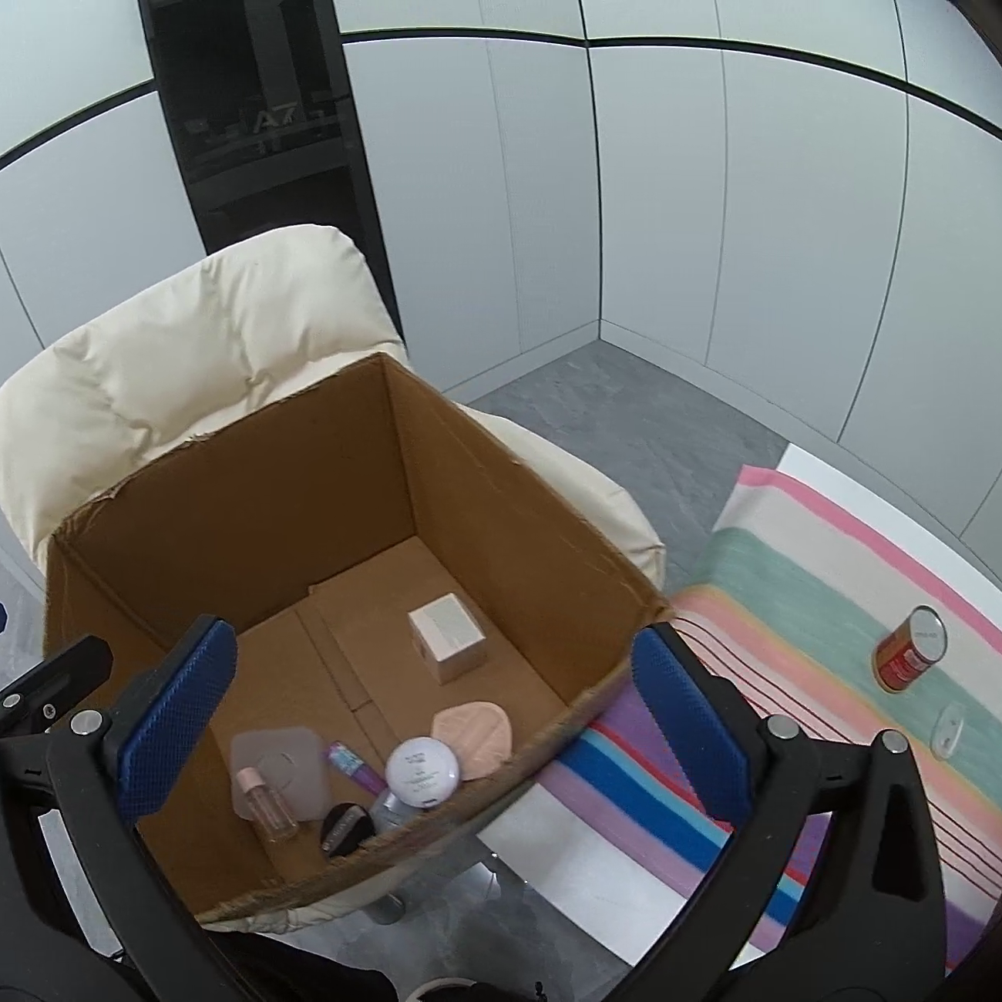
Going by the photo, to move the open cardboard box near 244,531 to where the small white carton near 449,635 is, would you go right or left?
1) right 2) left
1
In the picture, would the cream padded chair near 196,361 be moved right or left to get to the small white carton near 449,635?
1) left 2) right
2
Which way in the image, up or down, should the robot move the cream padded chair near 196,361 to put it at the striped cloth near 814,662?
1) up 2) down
2
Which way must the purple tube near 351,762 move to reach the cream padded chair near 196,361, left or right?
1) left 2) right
1
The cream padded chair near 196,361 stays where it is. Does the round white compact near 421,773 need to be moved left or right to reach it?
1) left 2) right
1
